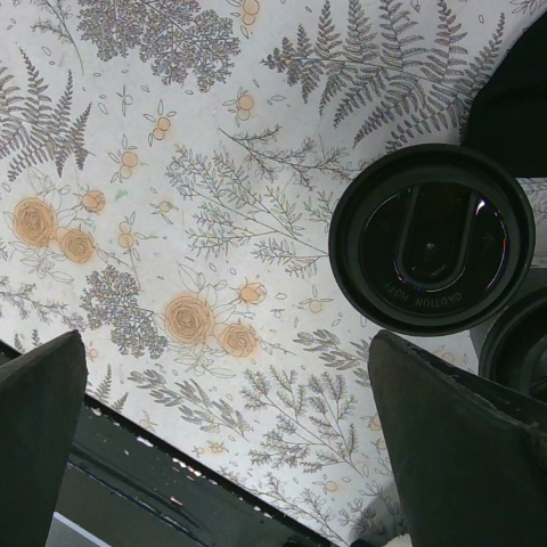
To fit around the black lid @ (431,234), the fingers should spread 3.4 inches.
